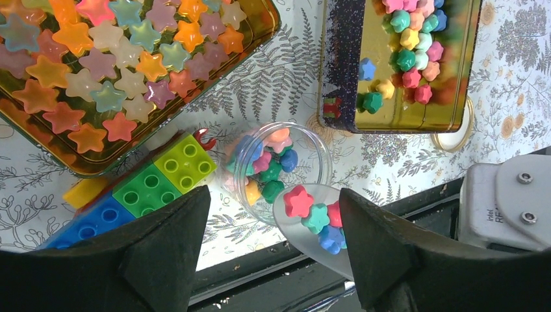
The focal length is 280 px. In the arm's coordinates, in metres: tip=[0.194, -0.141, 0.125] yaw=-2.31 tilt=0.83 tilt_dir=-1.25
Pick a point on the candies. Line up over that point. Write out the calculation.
Candies: at (316, 216)
Going straight down, the gripper lands at: (231, 170)
Offset right in the image ≈ 0.047 m
Offset up in the image ≈ -0.030 m
Image right, in the arm's axes = (cos(yaw), sin(yaw)) = (cos(-2.31), sin(-2.31)) = (-0.674, -0.739)
Image up, in the arm's axes = (-sin(yaw), cos(yaw)) = (0.739, -0.674)
Move = offset right × image right + offset up × image up = 0.047 × (-0.674, -0.739) + (-0.030) × (0.739, -0.674) = (-0.054, -0.015) m
Goal = tip + move = (0.194, -0.141) + (-0.054, -0.015) = (0.140, -0.156) m
Length of the move = √((-0.054)² + (-0.015)²) = 0.056 m
Already lined up (within 0.02 m)? 0.056 ≥ 0.02, so no
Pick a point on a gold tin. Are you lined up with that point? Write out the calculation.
Gold tin: at (397, 107)
Going straight down, the gripper lands at: (231, 170)
Offset right in the image ≈ 0.230 m
Offset up in the image ≈ 0.049 m
Image right, in the arm's axes = (cos(yaw), sin(yaw)) = (cos(-2.31), sin(-2.31)) = (-0.674, -0.739)
Image up, in the arm's axes = (-sin(yaw), cos(yaw)) = (0.739, -0.674)
Move = offset right × image right + offset up × image up = 0.230 × (-0.674, -0.739) + 0.049 × (0.739, -0.674) = (-0.119, -0.203) m
Goal = tip + move = (0.194, -0.141) + (-0.119, -0.203) = (0.075, -0.344) m
Length of the move = √((-0.119)² + (-0.203)²) = 0.235 m
Lined up (within 0.02 m)? 0.235 ≥ 0.02, so no
